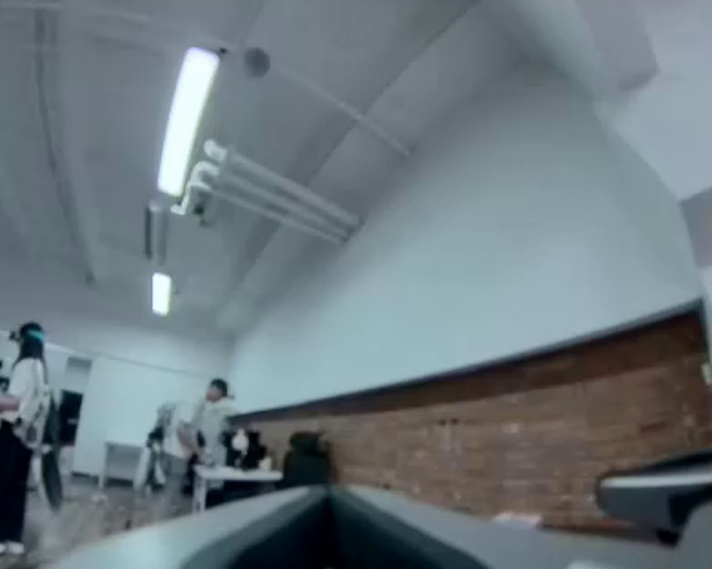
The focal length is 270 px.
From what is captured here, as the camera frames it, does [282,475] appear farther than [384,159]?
No

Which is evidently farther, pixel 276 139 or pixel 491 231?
pixel 276 139

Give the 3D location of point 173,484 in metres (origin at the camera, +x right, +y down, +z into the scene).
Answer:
(-1.420, 1.497, 1.447)

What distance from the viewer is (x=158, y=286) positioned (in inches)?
114.75

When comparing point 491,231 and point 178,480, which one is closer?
point 491,231

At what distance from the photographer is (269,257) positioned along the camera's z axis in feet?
10.02

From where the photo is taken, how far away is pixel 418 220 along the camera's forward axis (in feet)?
5.64

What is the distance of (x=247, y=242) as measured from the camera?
3.01 m

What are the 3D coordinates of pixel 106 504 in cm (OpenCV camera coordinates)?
(-274.3, 225.5, 158.6)

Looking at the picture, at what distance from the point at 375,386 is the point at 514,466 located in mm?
831

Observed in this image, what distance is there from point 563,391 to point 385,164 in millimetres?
1936

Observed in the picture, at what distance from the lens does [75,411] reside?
8.405 feet

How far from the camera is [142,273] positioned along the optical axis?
11.136ft

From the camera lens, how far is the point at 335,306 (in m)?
2.15

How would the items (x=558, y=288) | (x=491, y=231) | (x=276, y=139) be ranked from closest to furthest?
(x=558, y=288), (x=491, y=231), (x=276, y=139)

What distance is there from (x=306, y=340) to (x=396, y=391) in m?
1.08

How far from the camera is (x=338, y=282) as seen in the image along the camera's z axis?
224.2 cm

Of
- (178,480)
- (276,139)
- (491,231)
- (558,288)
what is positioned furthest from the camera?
(276,139)

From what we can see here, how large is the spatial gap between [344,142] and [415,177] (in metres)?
0.58

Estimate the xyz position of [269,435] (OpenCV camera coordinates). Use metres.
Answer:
(-0.959, 1.669, 2.622)

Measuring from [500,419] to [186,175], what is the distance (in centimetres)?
246.4

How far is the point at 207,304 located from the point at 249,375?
4.892 ft

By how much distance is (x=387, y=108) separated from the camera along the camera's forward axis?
1.83 m
